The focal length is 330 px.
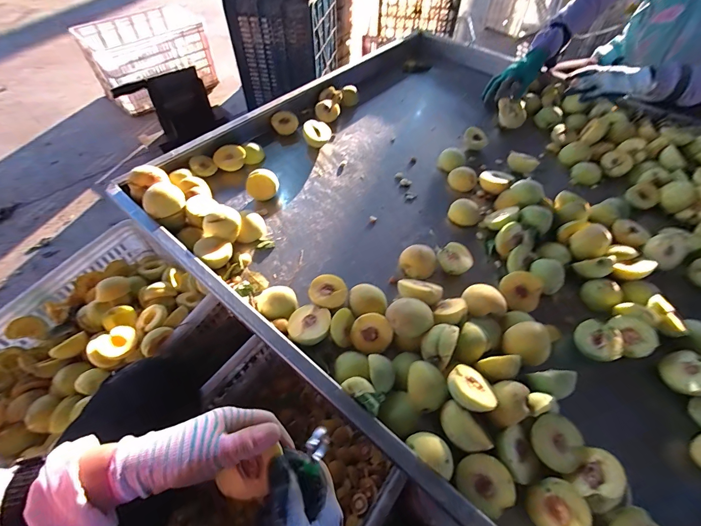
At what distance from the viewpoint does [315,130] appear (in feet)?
2.584

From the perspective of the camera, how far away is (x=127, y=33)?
162.3 cm

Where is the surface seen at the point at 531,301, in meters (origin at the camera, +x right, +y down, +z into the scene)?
(0.295, 0.063, 0.546)

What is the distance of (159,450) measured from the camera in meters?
0.300

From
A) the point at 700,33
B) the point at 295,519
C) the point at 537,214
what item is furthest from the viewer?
the point at 700,33

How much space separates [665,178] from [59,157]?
207.1cm

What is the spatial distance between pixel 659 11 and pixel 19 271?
199.8cm

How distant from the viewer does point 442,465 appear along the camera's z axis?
1.221ft

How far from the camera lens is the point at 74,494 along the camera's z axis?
0.273 metres

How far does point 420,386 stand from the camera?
1.406 feet

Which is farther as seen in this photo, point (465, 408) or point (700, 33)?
point (700, 33)

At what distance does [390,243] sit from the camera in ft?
2.108

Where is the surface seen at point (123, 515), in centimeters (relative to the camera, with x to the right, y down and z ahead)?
(-32.5, 36.1, 47.9)

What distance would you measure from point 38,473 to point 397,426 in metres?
0.347

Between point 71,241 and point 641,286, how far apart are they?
159.5cm

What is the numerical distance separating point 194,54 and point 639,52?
1771 mm

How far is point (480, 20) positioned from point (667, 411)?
252.2 centimetres

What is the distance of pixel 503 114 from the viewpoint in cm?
85.4

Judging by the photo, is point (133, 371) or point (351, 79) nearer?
point (133, 371)

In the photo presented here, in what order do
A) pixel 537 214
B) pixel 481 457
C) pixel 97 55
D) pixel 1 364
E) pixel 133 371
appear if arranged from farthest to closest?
pixel 97 55 > pixel 1 364 > pixel 537 214 > pixel 133 371 > pixel 481 457

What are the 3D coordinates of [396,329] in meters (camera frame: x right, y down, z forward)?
(0.066, 0.095, 0.483)

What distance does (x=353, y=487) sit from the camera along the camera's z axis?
59.0 cm

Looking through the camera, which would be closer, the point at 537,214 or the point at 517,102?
the point at 537,214
